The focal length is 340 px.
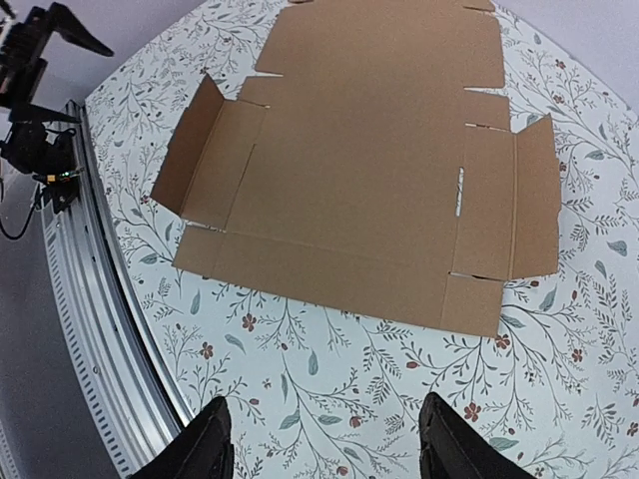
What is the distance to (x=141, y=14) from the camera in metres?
0.550

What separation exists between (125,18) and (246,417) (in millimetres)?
766

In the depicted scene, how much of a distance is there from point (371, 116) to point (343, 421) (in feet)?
1.141

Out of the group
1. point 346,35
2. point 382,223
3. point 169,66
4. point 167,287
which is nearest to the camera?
point 382,223

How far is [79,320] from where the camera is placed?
0.412 m

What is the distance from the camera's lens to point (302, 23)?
485 millimetres

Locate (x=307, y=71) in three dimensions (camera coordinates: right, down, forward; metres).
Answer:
(-0.020, -0.236, 0.446)

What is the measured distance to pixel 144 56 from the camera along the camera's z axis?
1.877ft

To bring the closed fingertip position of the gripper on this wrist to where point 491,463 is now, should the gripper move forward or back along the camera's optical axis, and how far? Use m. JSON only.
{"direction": "back", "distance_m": 0.039}

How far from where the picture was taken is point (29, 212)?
0.525 m

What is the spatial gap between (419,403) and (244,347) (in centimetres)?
19.2

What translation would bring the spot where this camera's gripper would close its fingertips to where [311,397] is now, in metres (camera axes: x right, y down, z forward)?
(-0.011, 0.109, 0.226)

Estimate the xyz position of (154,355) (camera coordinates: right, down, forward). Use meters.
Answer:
(-0.207, 0.147, 0.372)

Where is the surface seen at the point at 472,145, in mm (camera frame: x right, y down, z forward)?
(176, -107, 359)

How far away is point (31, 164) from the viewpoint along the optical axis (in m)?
0.431

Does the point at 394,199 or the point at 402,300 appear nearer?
the point at 402,300

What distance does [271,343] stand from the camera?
0.344m

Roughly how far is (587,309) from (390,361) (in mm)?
220

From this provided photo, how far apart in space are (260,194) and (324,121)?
0.123m

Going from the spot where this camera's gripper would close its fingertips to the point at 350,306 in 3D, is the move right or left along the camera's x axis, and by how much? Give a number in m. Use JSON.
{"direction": "right", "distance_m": 0.029}

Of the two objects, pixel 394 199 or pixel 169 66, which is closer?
pixel 394 199

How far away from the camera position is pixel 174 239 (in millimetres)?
412

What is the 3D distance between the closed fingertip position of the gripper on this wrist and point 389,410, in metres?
0.245

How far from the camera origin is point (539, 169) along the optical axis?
0.297 metres

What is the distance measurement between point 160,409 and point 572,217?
1.745 feet

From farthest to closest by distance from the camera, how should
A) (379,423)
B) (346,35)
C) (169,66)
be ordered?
(169,66) → (346,35) → (379,423)
